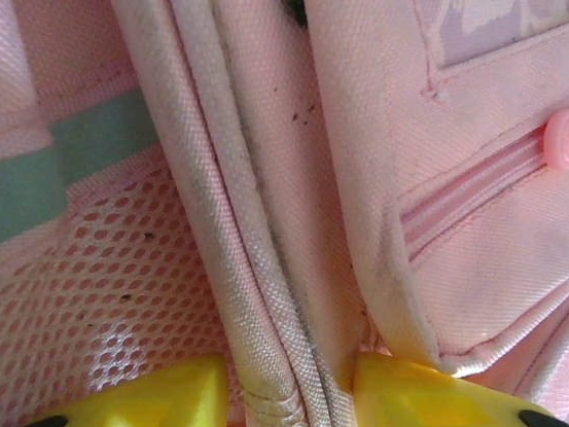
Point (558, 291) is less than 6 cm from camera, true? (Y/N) N.
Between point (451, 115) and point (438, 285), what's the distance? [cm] 4.5 cm.
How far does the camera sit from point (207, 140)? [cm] 6.9 cm.
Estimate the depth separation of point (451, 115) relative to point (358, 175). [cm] 2.8 cm.
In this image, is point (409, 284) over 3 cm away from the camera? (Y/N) Y.
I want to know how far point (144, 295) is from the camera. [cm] 8.7 cm.
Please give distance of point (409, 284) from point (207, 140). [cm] 5.1 cm.
